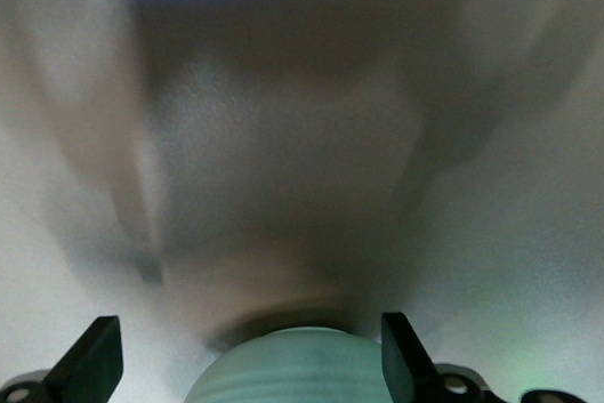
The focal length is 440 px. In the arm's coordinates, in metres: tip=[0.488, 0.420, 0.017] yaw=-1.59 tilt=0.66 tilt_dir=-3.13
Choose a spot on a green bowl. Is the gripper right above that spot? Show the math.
Green bowl: at (280, 386)
Spot straight below the gripper: (253, 279)
Offset right in the picture ≈ 0.009 m
Offset up in the picture ≈ -0.013 m
Picture right, in the arm's axes = (cos(yaw), sin(yaw)) = (cos(-1.59), sin(-1.59)) = (-0.019, -1.000)
Picture up, in the arm's axes = (-sin(yaw), cos(yaw)) = (1.000, -0.019)
Move = offset right · picture right + offset up · picture up = 0.009 · (-0.019, -1.000) + (-0.013) · (1.000, -0.019) = (-0.013, -0.009) m
Target = tip + move = (0.488, 0.420) + (-0.013, -0.009) = (0.475, 0.411) m
Length of the move = √((-0.013)² + (-0.009)²) = 0.016 m
Lined up (within 0.02 m)? 0.016 < 0.02, so yes
